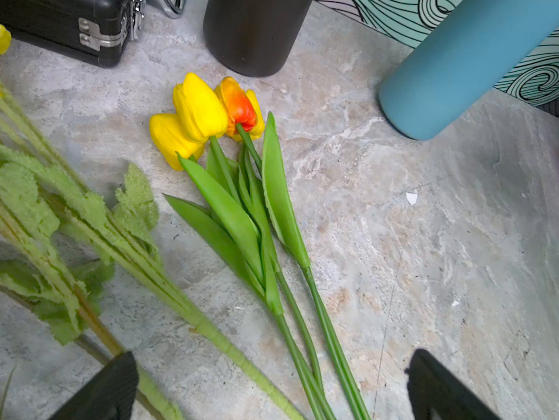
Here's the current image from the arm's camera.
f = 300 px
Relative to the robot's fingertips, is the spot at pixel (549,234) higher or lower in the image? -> higher
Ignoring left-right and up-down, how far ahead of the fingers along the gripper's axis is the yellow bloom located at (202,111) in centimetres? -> 15.0 cm
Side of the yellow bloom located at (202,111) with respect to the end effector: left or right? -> left
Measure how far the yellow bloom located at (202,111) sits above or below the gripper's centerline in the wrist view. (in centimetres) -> 3.9 cm up
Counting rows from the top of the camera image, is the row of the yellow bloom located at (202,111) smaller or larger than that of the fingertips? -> smaller
